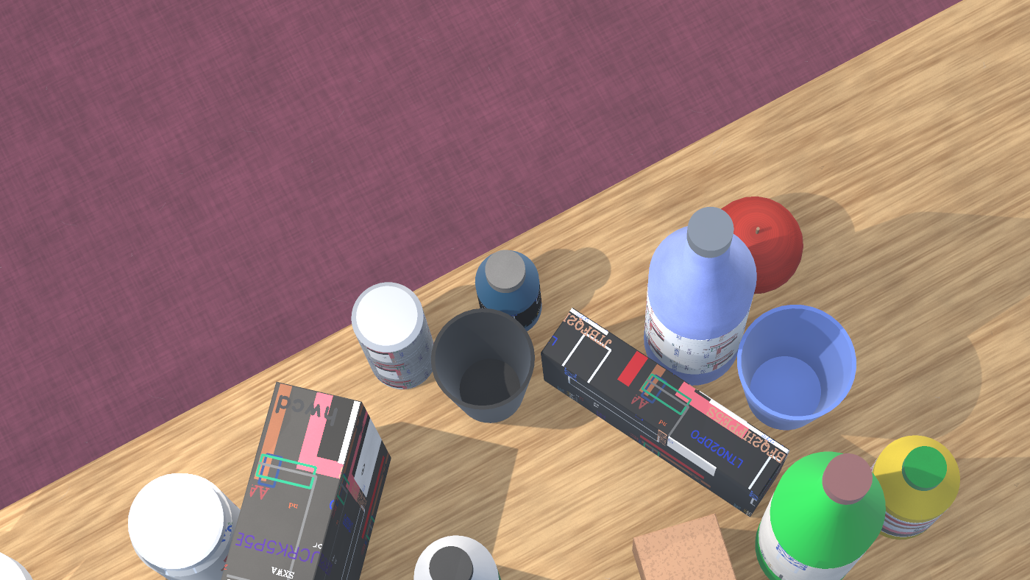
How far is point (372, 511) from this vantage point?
162.2cm

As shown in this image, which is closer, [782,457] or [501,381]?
[782,457]

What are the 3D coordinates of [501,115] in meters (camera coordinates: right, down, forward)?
(-0.016, -0.203, 2.461)

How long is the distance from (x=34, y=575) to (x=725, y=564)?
535 millimetres

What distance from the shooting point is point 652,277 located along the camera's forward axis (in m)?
1.49

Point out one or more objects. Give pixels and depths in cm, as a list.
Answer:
- bottle [820,518]: 140.1 cm
- can [393,335]: 154.4 cm

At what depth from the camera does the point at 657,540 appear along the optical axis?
156.5cm

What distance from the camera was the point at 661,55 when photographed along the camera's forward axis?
2.47m

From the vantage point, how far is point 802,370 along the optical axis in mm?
1658

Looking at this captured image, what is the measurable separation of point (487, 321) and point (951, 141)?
41.5cm

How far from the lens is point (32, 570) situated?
5.398ft

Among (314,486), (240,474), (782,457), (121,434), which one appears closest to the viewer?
(314,486)

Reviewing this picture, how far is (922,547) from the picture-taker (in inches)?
63.88

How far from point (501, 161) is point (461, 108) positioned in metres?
0.08

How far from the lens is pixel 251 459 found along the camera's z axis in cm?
166.1

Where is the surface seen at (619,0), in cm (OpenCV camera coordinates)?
(12.3, -34.0, 249.2)

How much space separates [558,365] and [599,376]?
3.3 centimetres
